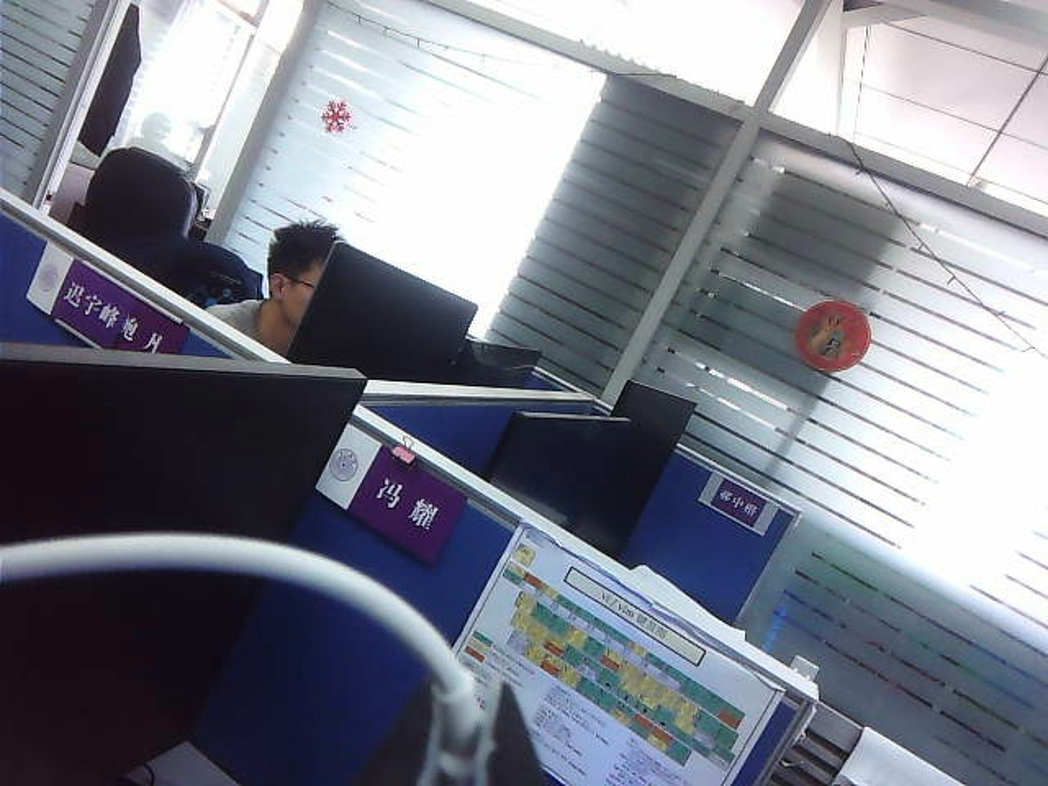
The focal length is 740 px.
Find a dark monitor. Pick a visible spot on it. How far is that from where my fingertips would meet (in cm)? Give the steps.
Where the fingertips would meet: at (465, 693), depth ≈ 9.5 cm
Dark monitor: at (377, 320), depth ≈ 128.9 cm
Forward = object depth − fingertip depth = 128.9 − 9.5 = 119.4 cm
Right of the fingertips ≈ -27.0 cm
Down from the fingertips ≈ -16.8 cm
Straight-line distance = √(forward² + right² + down²) = √(119.4² + (-27.0)² + (-16.8)²) = 123.6 cm
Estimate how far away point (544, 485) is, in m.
1.28
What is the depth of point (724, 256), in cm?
188.5
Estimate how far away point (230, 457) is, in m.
0.49
